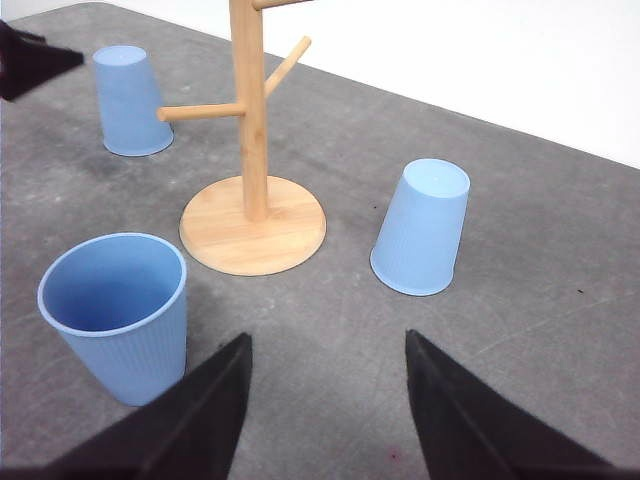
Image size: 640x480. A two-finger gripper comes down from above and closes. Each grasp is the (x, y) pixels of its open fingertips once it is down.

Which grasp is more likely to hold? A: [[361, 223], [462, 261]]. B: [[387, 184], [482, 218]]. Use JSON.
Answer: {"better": "B", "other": "misses"}

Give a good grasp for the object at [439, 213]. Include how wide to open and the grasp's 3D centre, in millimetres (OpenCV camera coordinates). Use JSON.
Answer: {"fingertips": [[381, 197], [475, 222]], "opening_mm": 83, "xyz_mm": [86, -25, 394]}

